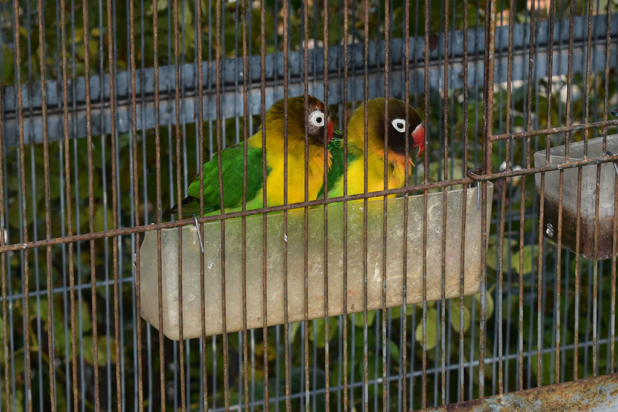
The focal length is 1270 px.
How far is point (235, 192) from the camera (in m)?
0.923
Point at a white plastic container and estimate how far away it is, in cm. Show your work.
Position in the image: (313, 263)
Endpoints: (143, 288), (479, 236)
Size in the image = √((479 − 143)² + (288 − 236)²) = 340 px
Actual size ≈ 20.9 cm
Distance = focal length × actual size ÷ size in the image = 1270 × 20.9 ÷ 340 = 78.1 cm
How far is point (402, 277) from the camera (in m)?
0.799
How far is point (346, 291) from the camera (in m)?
0.775
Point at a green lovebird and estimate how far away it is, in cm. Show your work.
Position in the image: (273, 162)
Endpoints: (174, 213), (331, 120)
Size in the image = √((331 − 174)² + (213 − 120)²) = 182 px
Actual size ≈ 13.2 cm
Distance = focal length × actual size ÷ size in the image = 1270 × 13.2 ÷ 182 = 92.1 cm
